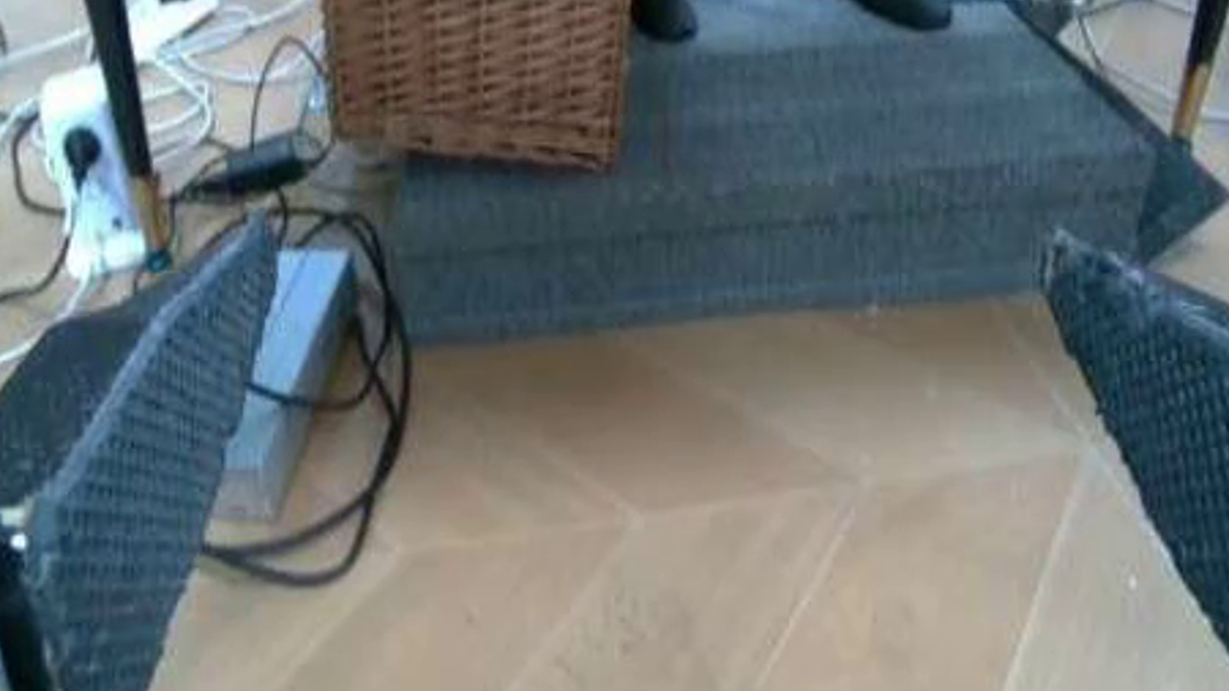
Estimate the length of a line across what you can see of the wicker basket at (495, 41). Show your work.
True size ~ 28.5 cm
Edge pixels: (326, 25), (622, 53)
Size in the image = sqrt((622 - 326)**2 + (53 - 25)**2) = 297 px
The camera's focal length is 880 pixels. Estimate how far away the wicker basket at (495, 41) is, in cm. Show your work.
Depth = focal length * true size / size in the image = 880 * 28.5 / 297 = 84.4 cm
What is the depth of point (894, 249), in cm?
89.8
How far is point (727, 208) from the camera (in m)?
0.870
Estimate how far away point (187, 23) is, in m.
1.525
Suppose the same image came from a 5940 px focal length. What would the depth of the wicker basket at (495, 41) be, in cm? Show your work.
Depth = focal length * true size / size in the image = 5940 * 28.5 / 297 = 570.0 cm
